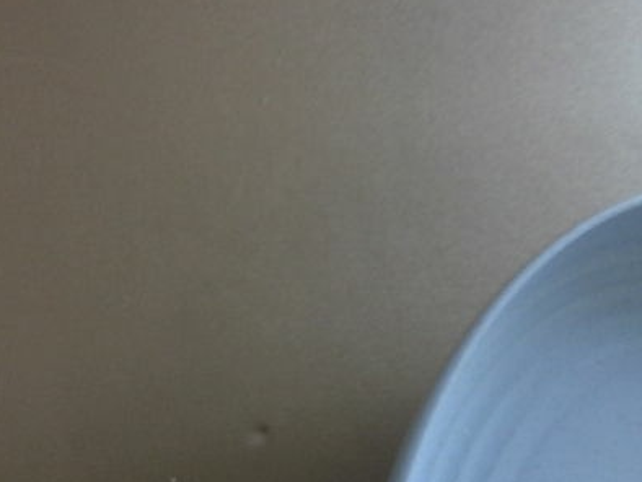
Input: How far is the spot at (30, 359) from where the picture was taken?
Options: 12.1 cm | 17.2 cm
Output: 17.2 cm
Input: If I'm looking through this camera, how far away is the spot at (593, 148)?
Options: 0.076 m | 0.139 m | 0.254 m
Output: 0.254 m
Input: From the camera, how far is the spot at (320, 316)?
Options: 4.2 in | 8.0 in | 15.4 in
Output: 8.0 in
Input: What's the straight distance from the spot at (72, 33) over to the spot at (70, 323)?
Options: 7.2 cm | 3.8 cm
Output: 7.2 cm
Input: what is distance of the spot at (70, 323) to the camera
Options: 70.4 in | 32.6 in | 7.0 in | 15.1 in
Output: 7.0 in
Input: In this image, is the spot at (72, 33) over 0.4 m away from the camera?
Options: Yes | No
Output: No
